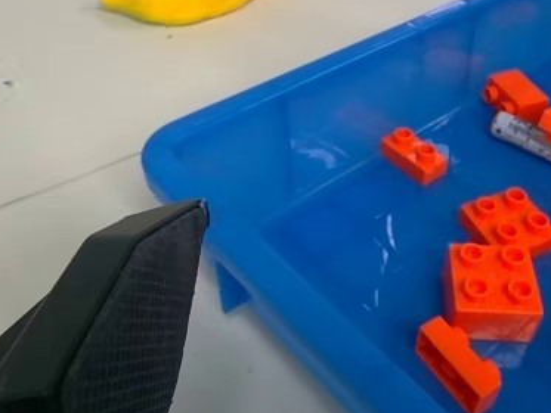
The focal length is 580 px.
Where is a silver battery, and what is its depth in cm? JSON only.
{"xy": [510, 129], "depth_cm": 28.9}
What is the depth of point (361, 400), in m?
0.14
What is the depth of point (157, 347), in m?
0.08
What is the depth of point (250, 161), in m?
0.23
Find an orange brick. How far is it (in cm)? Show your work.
Pixel: (470, 378)
Edges: (425, 325), (492, 401)
Span in the image = sqrt((492 - 425)**2 + (401 - 325)**2) = 101 px
Real span ~ 3.2 cm
Depth = focal length * real span / span in the image = 580 * 3.2 / 101 = 18.4 cm
